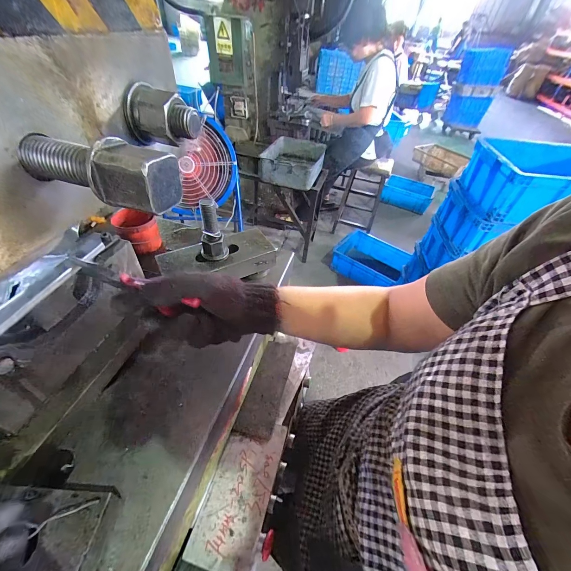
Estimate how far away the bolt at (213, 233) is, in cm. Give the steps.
Endpoints: (212, 199), (214, 261)
True size ~ 10.1 cm
Size in the image = sqrt((214 - 212)**2 + (261 - 199)**2) = 62 px
Focal length ~ 270 px
Depth = focal length * true size / size in the image = 270 * 10.1 / 62 = 44.0 cm
